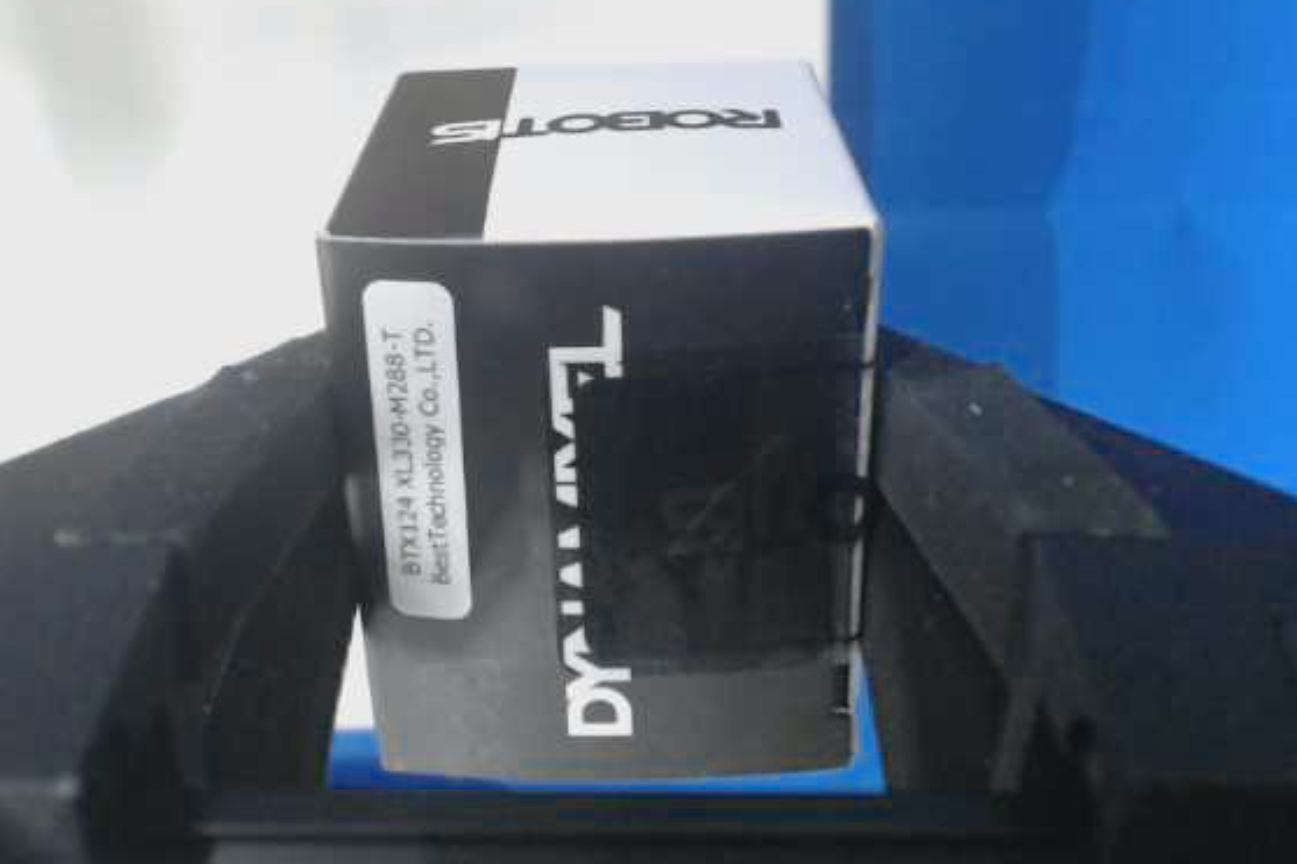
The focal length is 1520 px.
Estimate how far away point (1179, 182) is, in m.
0.372
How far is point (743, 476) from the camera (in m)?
0.134
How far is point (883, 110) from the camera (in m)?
0.366
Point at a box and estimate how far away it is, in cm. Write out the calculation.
Location: (599, 275)
Endpoints: (344, 428), (870, 417)
Apparent size = √((870 − 344)² + (428 − 417)²) = 526 px
Real size ≈ 4.6 cm
Distance = focal length × real size ÷ apparent size = 1520 × 4.6 ÷ 526 = 13.3 cm
